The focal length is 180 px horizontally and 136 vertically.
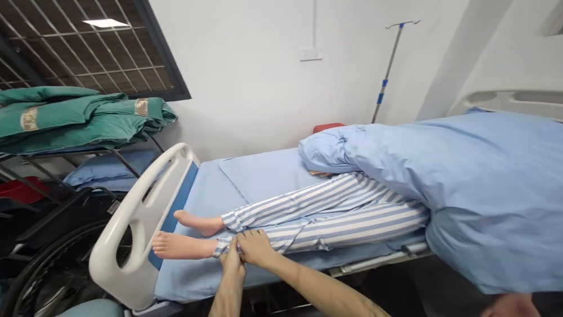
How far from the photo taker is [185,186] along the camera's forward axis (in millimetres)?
903

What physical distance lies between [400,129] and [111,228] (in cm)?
100.1

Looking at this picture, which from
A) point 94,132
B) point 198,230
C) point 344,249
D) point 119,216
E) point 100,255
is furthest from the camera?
point 94,132

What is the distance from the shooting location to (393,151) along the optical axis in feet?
1.98

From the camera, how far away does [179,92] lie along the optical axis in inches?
52.48

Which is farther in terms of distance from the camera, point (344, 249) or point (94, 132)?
point (94, 132)

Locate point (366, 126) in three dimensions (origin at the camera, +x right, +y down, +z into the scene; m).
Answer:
(0.372, -0.185, 0.796)

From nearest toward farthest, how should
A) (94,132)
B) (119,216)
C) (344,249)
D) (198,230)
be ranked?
(119,216) → (344,249) → (198,230) → (94,132)

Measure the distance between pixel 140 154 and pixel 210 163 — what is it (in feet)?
2.41

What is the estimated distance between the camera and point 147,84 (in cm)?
133.9

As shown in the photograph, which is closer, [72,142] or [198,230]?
[198,230]

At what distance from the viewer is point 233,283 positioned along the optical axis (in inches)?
14.88

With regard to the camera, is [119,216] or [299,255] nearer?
[119,216]

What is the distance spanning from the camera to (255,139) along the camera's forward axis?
1.86 m

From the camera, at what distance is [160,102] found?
1224 mm

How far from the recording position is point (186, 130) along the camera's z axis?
1.99 metres

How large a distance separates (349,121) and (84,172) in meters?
2.33

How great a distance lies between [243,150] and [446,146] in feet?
4.68

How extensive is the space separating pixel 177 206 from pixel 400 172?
88.2 cm

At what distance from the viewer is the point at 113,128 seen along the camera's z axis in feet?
2.89

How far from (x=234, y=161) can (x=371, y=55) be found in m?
1.45

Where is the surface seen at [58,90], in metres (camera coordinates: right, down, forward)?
(-1.286, -0.519, 0.964)

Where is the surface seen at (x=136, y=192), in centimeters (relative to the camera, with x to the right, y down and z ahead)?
(-47.4, 14.4, 55.2)
